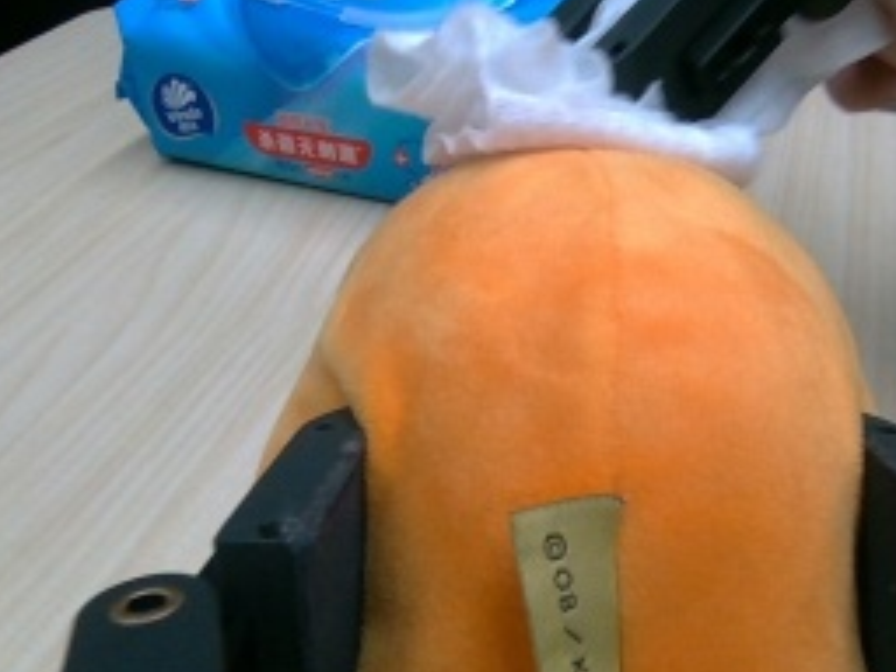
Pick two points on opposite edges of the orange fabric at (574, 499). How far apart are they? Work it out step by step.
Real size ≈ 5.4 cm
Edge pixels: (368, 518), (859, 474)
Apparent size = √((859 − 368)² + (518 − 474)²) = 493 px
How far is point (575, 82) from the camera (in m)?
0.114
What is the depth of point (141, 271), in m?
0.300
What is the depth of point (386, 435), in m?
0.081
